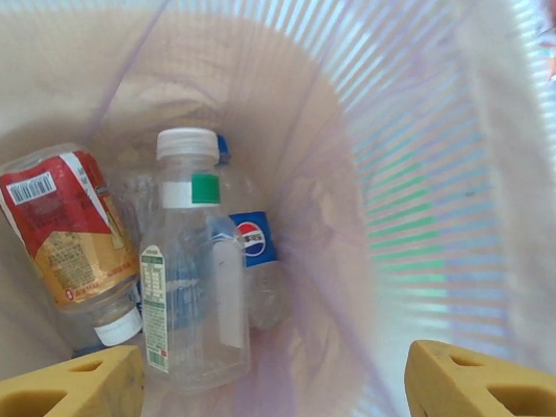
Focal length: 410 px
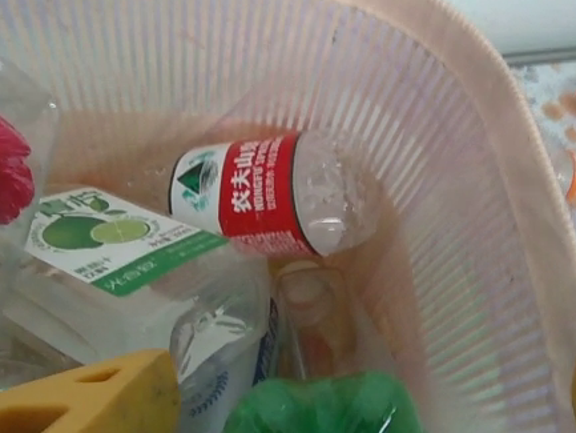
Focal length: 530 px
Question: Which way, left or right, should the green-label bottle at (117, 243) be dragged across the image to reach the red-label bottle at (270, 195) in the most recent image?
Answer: Right.

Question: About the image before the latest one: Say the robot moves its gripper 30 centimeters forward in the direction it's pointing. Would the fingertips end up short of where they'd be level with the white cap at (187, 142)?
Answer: No.

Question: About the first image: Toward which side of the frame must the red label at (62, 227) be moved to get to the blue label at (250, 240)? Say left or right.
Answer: Right.

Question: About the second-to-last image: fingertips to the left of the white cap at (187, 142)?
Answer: No.

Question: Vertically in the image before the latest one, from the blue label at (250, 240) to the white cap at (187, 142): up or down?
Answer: Up.

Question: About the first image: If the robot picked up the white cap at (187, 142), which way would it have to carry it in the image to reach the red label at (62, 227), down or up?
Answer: Down.

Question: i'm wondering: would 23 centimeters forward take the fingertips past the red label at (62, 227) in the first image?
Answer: Yes.

